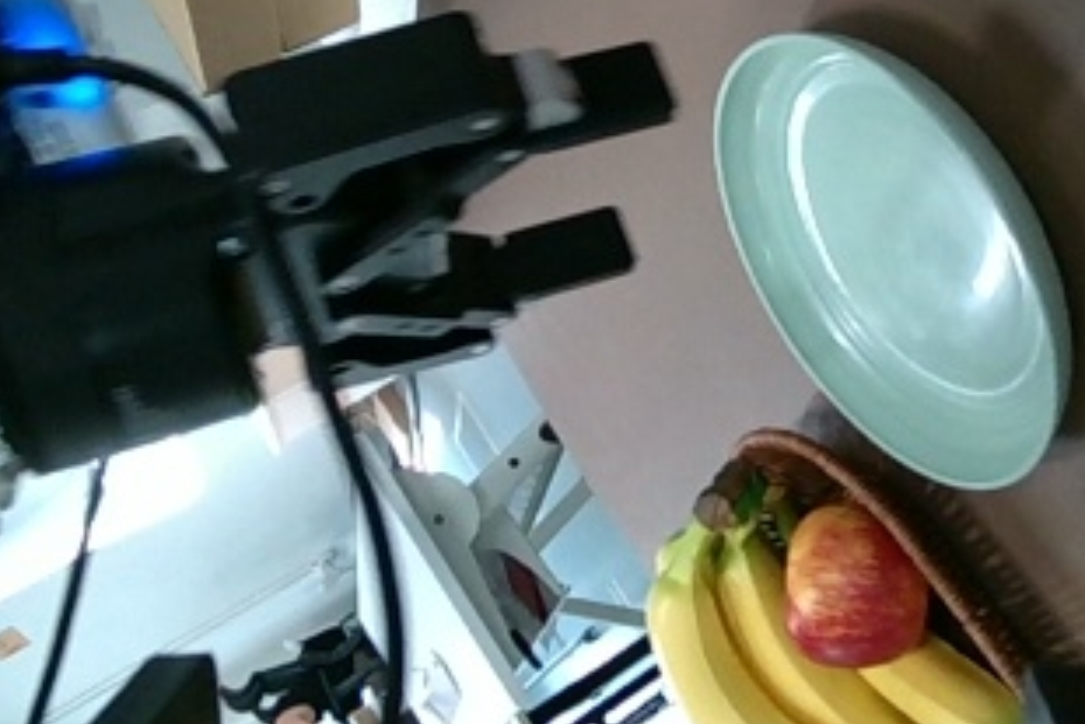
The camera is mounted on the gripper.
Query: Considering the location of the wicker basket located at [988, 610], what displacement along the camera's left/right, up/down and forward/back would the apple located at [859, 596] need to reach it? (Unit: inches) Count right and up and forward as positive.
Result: 2.3, -0.3, 0.2
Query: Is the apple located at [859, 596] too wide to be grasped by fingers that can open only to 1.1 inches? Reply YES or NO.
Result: YES
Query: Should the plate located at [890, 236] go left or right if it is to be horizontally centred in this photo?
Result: left
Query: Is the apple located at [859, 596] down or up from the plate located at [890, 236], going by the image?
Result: down
